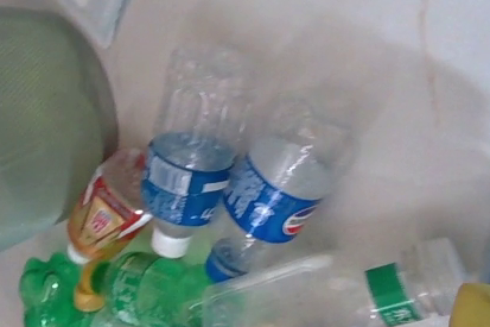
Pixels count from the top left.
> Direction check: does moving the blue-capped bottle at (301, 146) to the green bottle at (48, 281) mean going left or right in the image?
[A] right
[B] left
B
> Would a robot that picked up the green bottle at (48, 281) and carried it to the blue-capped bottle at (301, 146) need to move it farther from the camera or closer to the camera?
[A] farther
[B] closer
B
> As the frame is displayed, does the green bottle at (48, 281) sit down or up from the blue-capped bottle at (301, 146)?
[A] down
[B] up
A
